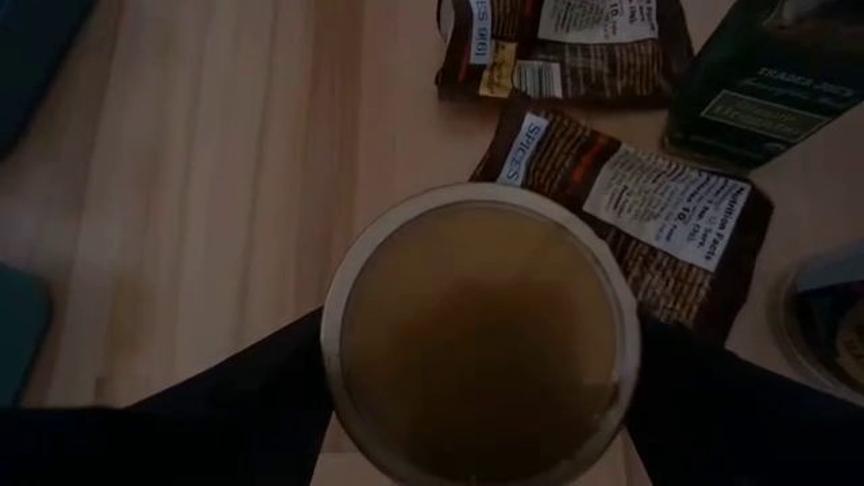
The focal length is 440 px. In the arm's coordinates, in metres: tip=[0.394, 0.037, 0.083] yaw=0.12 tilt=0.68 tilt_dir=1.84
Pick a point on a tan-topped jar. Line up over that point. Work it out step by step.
Tan-topped jar: at (481, 335)
Spot straight below the gripper: (475, 323)
Gap right in the image ≈ 0.002 m
Gap up in the image ≈ -0.006 m
Image right, in the arm's axes = (cos(yaw), sin(yaw)) = (cos(0.12), sin(0.12)) = (0.993, 0.120)
Image up, in the arm's axes = (-sin(yaw), cos(yaw)) = (-0.120, 0.993)
Move = gap right × image right + gap up × image up = 0.002 × (0.993, 0.120) + (-0.006) × (-0.120, 0.993) = (0.003, -0.006) m
New position = tip + move = (0.394, 0.037) + (0.003, -0.006) = (0.397, 0.031) m
Distance to move = √(0.003² + (-0.006)²) = 0.007 m
Lined up before moving (within 0.02 m)? 0.007 < 0.02, so yes
